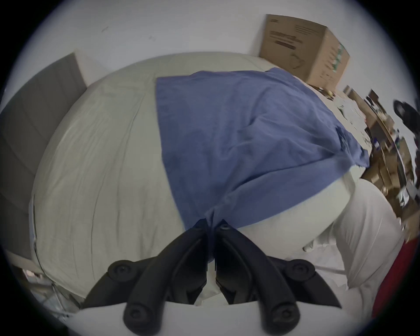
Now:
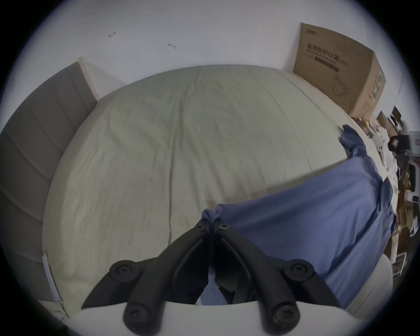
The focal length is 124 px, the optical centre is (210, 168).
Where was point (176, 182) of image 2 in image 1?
[147, 98]
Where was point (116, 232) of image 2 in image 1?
[104, 128]
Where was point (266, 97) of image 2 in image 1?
[217, 66]
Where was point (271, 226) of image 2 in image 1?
[200, 105]
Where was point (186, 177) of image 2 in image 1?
[153, 96]
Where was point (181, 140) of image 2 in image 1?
[153, 85]
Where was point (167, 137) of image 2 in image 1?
[145, 86]
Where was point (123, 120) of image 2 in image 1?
[114, 87]
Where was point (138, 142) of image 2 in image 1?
[126, 92]
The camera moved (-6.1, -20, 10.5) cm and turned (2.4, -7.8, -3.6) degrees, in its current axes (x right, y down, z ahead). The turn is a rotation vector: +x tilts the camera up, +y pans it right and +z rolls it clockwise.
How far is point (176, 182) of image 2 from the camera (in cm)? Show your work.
Match in image 1: (147, 98)
Lens distortion: too large to triangulate
Estimated depth ≈ 18.7 cm
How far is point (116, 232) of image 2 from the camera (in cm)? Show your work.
Match in image 1: (104, 128)
Lens distortion: too large to triangulate
Estimated depth ≈ 14.3 cm
